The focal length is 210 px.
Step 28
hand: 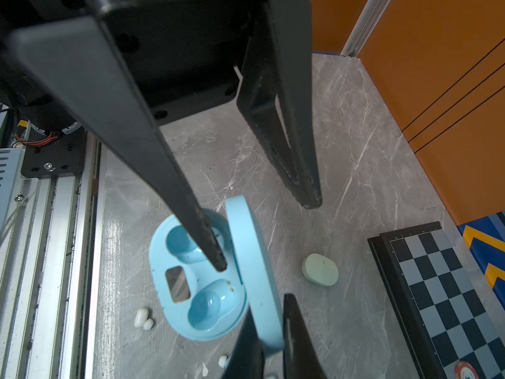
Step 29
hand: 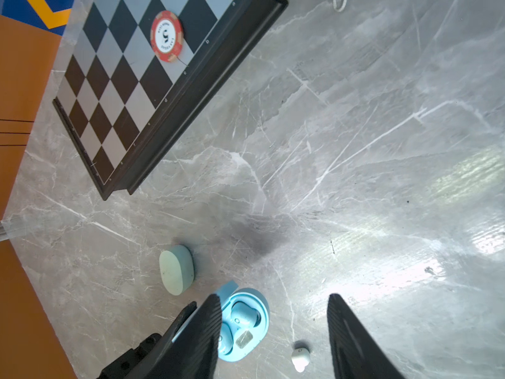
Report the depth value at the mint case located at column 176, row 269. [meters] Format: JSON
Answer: {"answer_m": 0.272}
